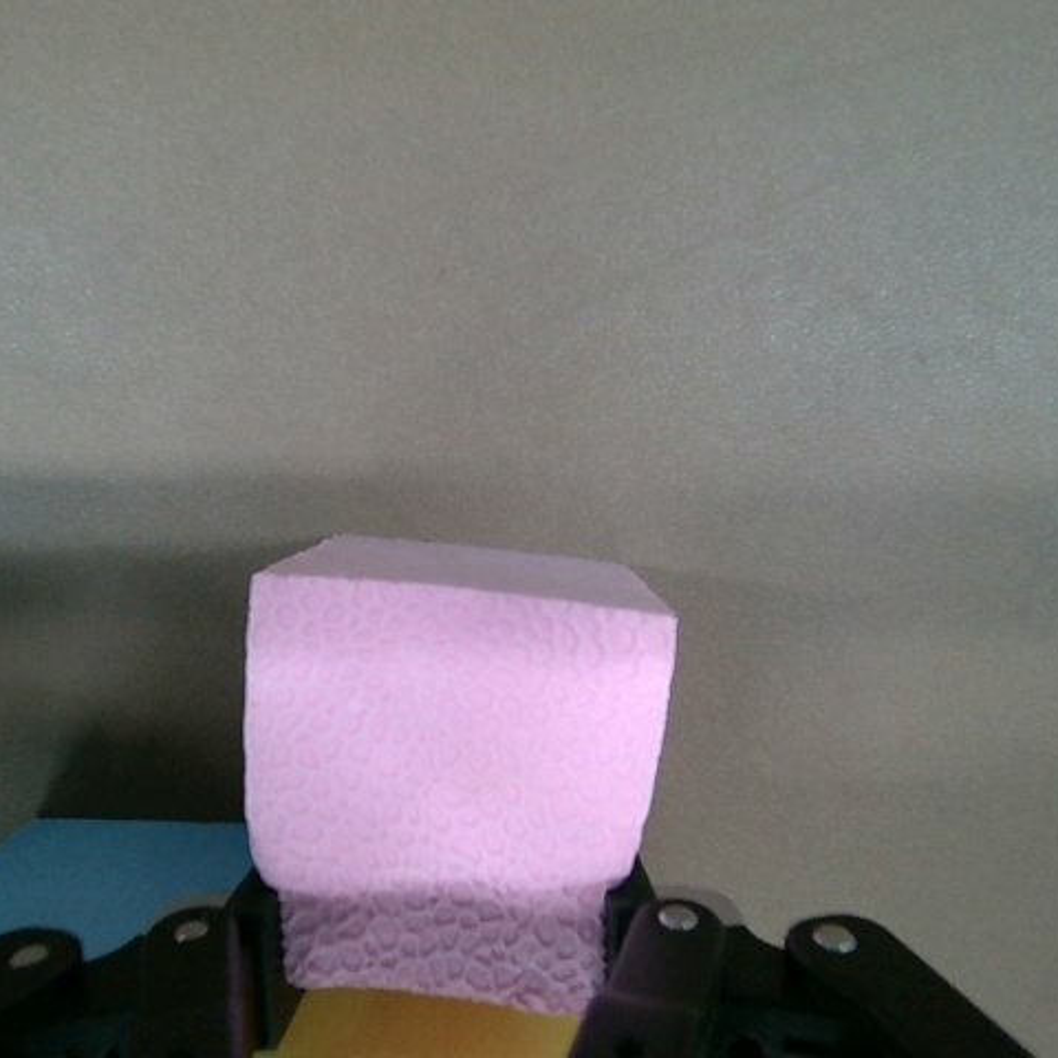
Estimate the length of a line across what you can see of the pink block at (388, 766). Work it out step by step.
Real size: about 5.6 cm
Edges: (246, 752), (652, 793)
Size in the image = sqrt((652 - 246)^2 + (793 - 752)^2) = 408 px
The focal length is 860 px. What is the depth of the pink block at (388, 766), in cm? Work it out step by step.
Distance from the camera = focal length * real size / size in the image = 860 * 5.6 / 408 = 11.8 cm
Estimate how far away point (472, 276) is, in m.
0.17
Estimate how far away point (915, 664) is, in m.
0.18
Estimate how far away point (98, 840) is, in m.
0.18
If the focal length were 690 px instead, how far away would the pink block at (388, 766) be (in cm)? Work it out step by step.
Distance from the camera = focal length * real size / size in the image = 690 * 5.6 / 408 = 9.5 cm
